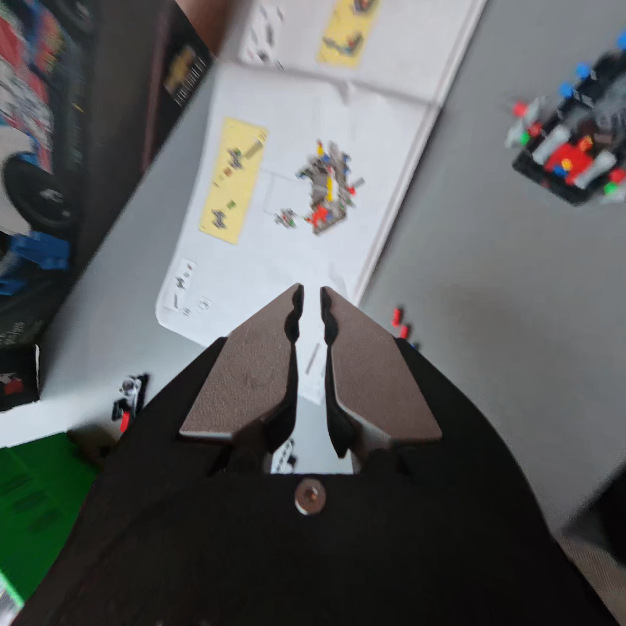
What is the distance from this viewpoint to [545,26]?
0.646ft

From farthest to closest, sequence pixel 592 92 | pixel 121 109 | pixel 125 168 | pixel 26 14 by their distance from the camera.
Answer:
pixel 125 168, pixel 121 109, pixel 592 92, pixel 26 14

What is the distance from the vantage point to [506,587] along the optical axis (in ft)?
0.131

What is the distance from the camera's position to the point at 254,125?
0.239m

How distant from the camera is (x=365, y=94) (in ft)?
0.703

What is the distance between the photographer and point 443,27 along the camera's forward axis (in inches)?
8.21

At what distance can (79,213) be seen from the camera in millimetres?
261

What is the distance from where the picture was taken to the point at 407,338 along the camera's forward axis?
225 mm

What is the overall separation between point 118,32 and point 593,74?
1.136 feet

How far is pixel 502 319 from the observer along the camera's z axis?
0.208 meters

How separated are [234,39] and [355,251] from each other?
0.241m

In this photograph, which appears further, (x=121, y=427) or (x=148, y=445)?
(x=121, y=427)

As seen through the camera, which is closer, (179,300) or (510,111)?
(510,111)

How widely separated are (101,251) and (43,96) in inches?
5.68

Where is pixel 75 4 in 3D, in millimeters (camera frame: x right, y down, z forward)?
(-158, -205, 175)

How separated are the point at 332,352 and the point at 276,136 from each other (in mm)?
230

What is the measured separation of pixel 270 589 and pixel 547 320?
24.9 centimetres

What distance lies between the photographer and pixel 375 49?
0.220m

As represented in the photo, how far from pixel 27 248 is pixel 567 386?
0.477m

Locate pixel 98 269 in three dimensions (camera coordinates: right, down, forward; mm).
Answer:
(-245, -50, 300)

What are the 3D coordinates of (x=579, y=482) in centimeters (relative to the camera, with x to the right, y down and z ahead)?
(19.9, 12.6, 19.7)

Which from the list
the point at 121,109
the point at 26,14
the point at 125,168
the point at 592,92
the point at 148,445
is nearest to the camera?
the point at 148,445

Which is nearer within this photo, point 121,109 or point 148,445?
point 148,445
